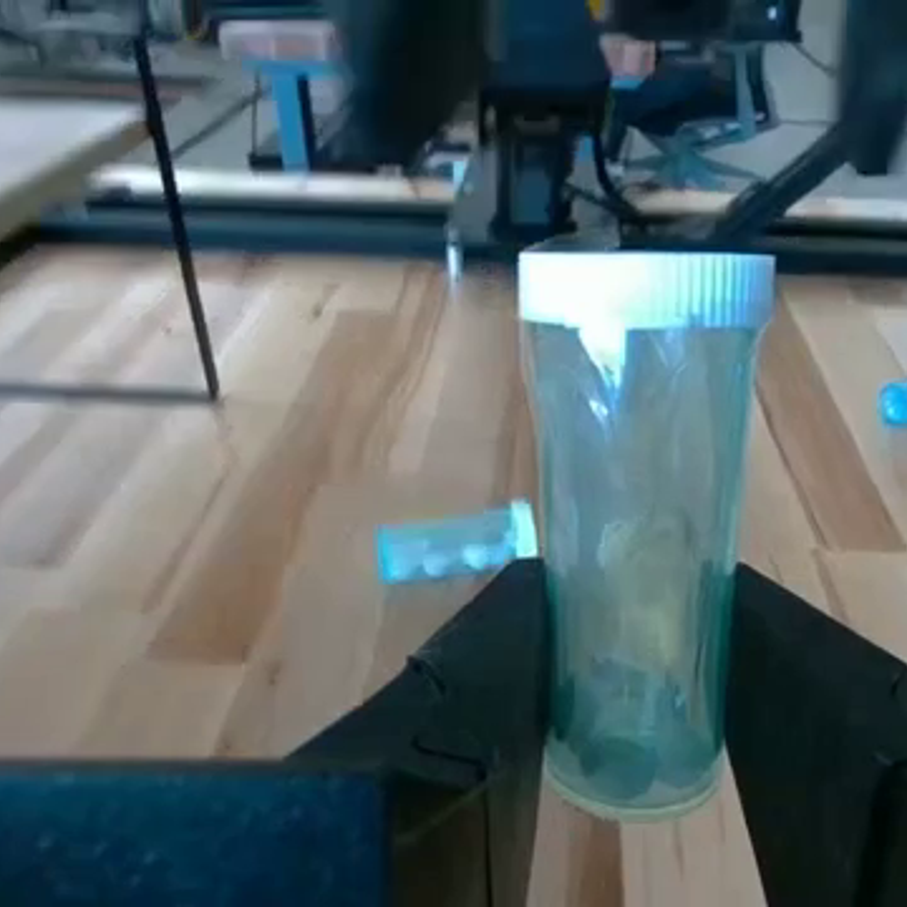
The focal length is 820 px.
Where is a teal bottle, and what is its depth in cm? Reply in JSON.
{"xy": [641, 530], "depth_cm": 8.5}
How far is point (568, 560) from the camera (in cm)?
8.9
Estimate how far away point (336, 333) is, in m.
0.502
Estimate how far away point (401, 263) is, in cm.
59.4
